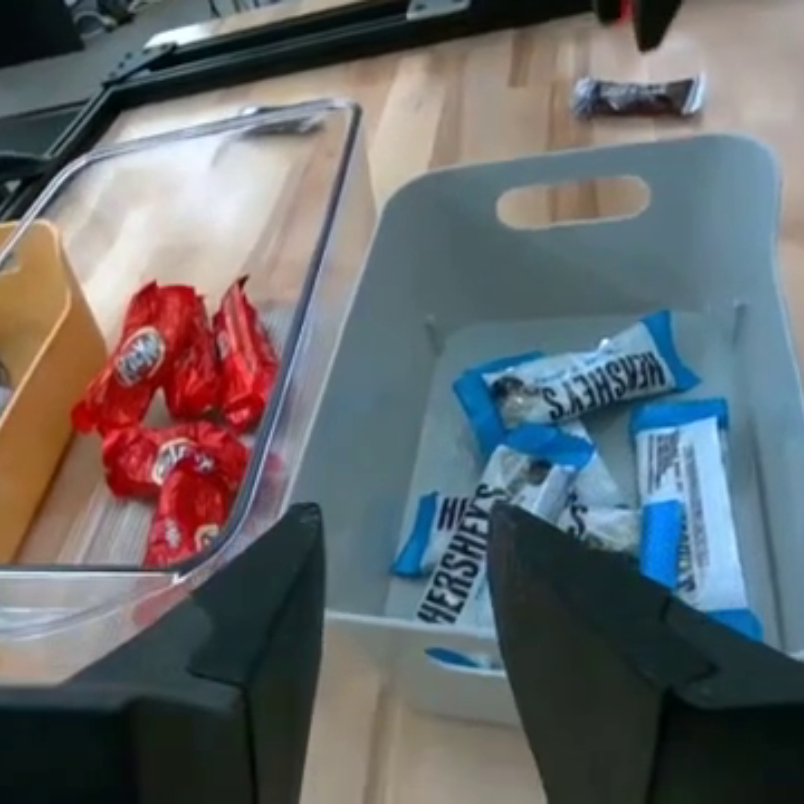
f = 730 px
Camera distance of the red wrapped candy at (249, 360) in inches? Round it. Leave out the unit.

13

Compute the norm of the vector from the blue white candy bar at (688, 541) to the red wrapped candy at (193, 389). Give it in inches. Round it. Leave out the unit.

8

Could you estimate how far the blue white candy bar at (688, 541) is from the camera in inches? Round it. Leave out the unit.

9

